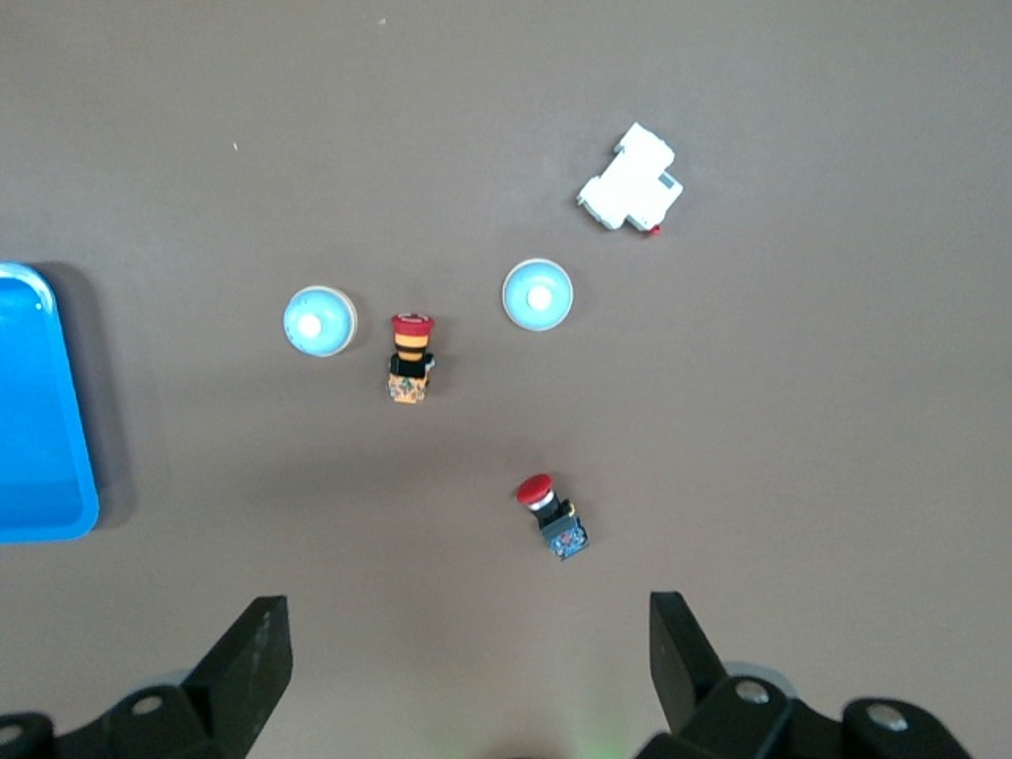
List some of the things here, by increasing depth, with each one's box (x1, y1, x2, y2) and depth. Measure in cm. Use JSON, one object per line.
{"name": "white toy car", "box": [577, 123, 683, 232], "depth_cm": 50.8}
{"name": "toy figurine", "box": [387, 313, 435, 403], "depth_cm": 55.1}
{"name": "toy figurine", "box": [517, 474, 588, 560], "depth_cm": 58.0}
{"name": "blue plastic tray", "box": [0, 262, 98, 542], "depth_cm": 60.3}

